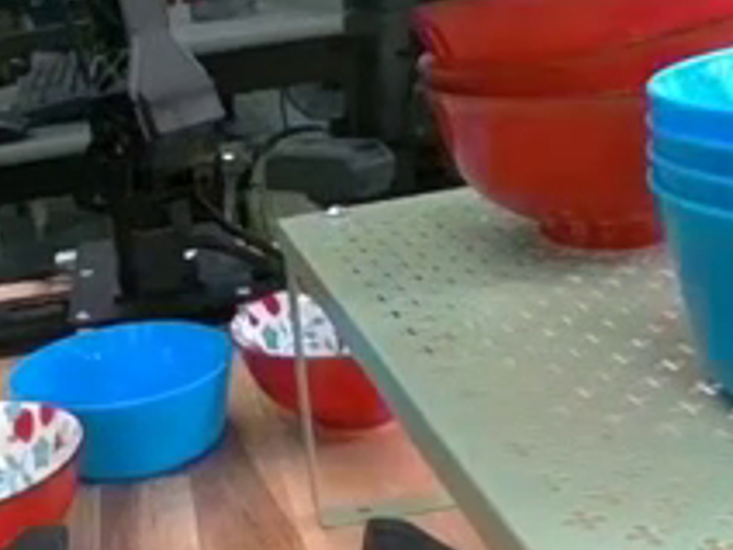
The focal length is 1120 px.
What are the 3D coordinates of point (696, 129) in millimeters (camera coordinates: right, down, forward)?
(57, -25, 222)

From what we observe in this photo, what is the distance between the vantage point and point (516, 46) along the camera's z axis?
1.088 feet

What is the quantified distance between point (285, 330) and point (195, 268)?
166mm

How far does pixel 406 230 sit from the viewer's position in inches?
16.39

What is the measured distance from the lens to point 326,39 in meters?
1.258

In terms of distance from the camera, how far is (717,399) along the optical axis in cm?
25.7

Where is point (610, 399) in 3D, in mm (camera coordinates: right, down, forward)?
(51, 28, 261)

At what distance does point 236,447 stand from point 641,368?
12.85 inches

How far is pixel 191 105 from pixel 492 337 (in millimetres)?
456

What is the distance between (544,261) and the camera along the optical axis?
1.196 ft

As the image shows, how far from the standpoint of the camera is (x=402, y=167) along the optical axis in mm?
621

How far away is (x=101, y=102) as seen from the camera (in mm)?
705

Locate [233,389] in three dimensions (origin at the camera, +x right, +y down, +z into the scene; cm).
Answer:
(-7.8, 6.6, 64.7)

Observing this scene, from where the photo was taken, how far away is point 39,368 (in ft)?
1.943

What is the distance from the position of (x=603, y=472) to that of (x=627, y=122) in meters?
0.130

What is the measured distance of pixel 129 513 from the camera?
1.670 ft
